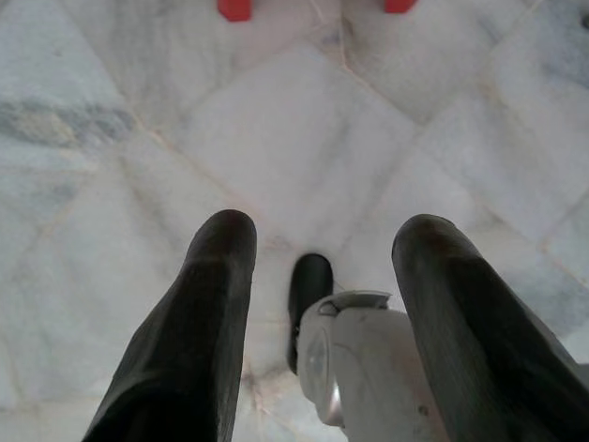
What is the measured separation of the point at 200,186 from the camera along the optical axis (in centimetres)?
64.0

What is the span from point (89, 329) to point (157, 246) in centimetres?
18.1

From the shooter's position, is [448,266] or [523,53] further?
[523,53]

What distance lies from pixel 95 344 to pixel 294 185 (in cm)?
42.8

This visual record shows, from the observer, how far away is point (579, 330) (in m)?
0.624

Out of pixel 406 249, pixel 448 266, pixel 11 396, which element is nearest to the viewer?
pixel 448 266

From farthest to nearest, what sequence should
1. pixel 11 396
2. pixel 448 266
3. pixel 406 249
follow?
pixel 11 396, pixel 406 249, pixel 448 266

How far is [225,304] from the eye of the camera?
0.218ft

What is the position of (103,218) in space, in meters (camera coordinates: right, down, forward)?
(-0.325, -0.005, 0.643)

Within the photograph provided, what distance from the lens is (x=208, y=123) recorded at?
0.644 metres

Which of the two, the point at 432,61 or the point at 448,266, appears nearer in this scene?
the point at 448,266

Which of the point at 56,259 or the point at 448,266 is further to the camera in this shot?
the point at 56,259

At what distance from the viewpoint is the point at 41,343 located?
0.638 meters

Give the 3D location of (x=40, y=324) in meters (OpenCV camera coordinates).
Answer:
(-0.429, 0.174, 0.640)

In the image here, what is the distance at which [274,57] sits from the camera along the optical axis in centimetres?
64.6

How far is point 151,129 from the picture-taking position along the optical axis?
646mm

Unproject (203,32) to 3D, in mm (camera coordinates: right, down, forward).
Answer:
(-157, -326, 651)

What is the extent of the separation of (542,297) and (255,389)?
504mm

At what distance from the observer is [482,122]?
0.640 meters

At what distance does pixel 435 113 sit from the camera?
25.20 inches

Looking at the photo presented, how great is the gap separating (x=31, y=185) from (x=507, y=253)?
819 mm

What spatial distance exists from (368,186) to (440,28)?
0.992 feet

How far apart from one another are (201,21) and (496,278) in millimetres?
710
